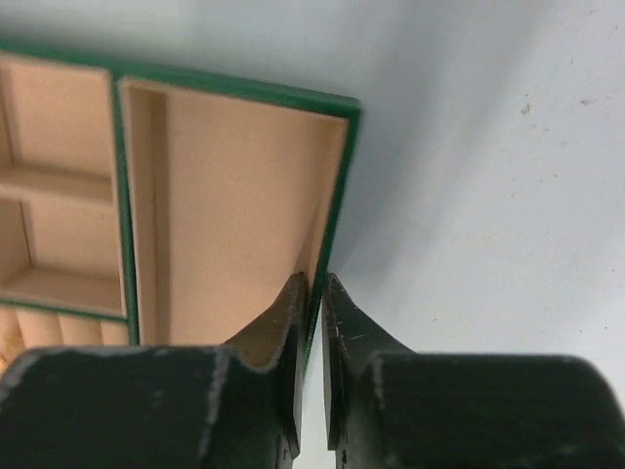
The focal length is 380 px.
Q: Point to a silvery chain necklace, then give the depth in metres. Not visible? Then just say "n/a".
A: n/a
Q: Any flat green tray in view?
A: yes
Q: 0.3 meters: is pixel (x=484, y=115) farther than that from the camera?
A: no
